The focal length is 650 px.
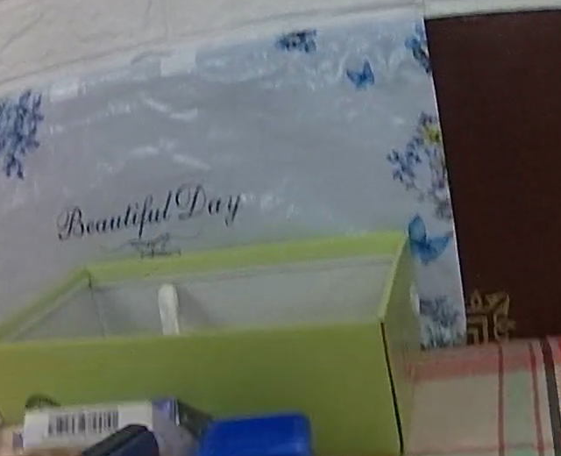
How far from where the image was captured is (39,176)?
52.9 centimetres

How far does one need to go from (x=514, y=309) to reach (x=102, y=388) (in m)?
0.294

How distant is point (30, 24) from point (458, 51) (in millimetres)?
361

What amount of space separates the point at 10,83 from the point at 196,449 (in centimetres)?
40.1

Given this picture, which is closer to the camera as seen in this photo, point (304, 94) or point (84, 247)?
point (304, 94)

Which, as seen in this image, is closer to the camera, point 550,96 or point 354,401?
point 354,401

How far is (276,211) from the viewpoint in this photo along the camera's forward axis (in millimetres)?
483

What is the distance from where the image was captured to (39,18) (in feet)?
1.717

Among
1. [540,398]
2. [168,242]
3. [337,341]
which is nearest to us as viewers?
[337,341]

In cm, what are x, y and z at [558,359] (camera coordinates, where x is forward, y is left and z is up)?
(40.0, -18.4, -8.6)

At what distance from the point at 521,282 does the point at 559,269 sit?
3.0 centimetres

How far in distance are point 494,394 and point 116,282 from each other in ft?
1.027

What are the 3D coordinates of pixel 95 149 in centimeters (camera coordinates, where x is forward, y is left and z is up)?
(51.1, 15.0, 6.4)

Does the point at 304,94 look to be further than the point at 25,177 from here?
No

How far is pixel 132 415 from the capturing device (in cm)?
26.7

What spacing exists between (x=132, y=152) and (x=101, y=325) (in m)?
0.149

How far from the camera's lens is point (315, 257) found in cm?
47.7

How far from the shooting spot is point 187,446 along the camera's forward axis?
0.976 ft

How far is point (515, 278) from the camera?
0.450 m

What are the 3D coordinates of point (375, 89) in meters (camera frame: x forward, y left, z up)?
(0.445, -0.065, 0.097)

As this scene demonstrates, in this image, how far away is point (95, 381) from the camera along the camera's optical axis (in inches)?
14.66

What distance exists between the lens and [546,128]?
0.421 m

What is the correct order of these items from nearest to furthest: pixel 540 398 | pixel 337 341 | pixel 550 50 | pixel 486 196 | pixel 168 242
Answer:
pixel 337 341 → pixel 540 398 → pixel 550 50 → pixel 486 196 → pixel 168 242
